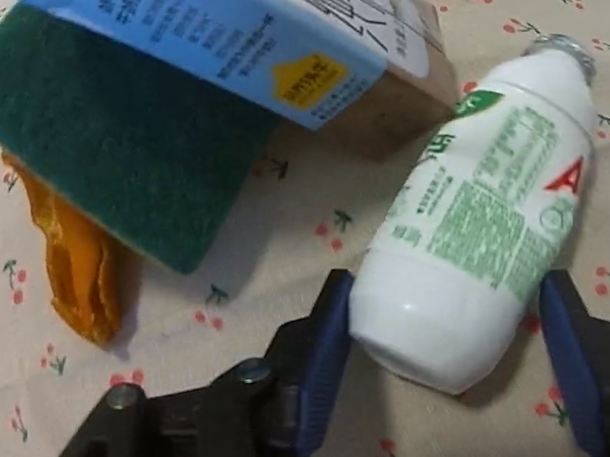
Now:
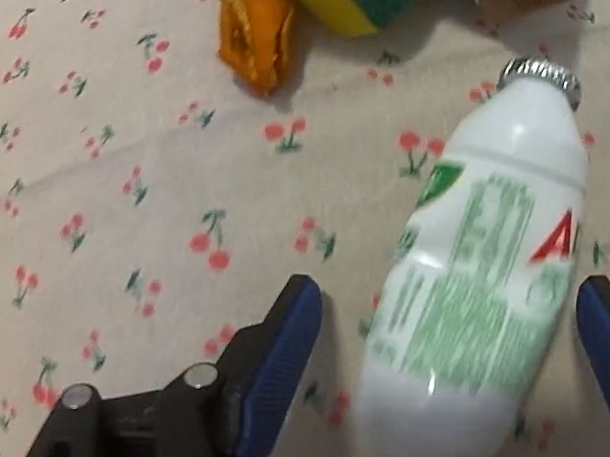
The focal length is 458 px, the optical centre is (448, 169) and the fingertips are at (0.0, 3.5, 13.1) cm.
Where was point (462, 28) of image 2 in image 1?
[299, 241]
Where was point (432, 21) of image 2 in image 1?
[262, 239]
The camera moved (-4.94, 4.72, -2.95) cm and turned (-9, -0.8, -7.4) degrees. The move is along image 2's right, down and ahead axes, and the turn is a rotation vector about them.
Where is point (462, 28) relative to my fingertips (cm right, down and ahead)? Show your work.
Same point in image 1: (299, 241)
Lens distortion: small
Without the rotation = (299, 241) rotated by (9, 0.8, 7.4) degrees = (304, 149)
Disparity in x = 304 - 462 = -158 px
Pixels from centre = 304 - 448 = -144 px
Depth = (focal length * move right - pixels from centre * move ahead) / disparity = (458 * (-4.94) - (-144) * (-2.95)) / (-158) = (-2262.52 - 424.8) / (-158) = -2687.32 / (-158) = 17.0 cm
Right of the camera ≈ 0.6 cm
Down from the camera ≈ -5.4 cm
Offset = (right, down, depth) - fingertips = (0.6, -5.4, 17.0) - (0.0, 3.5, 13.1) = (0.6, -8.9, 3.9) cm
Between the fingers? no
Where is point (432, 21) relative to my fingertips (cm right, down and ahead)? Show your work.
Same point in image 1: (262, 239)
Lens distortion: significant, but it mostly cancels in the depth
Without the rotation = (262, 239) rotated by (9, 0.8, 7.4) degrees = (268, 143)
Disparity in x = 268 - 432 = -164 px
Pixels from centre = 268 - 448 = -180 px
Depth = (focal length * move right - pixels from centre * move ahead) / disparity = (458 * (-4.94) - (-180) * (-2.95)) / (-164) = (-2262.52 - 531) / (-164) = -2793.52 / (-164) = 17.0 cm
Right of the camera ≈ -0.6 cm
Down from the camera ≈ -5.7 cm
Offset = (right, down, depth) - fingertips = (-0.6, -5.7, 17.0) - (0.0, 3.5, 13.1) = (-0.6, -9.2, 3.9) cm
Between the fingers? no
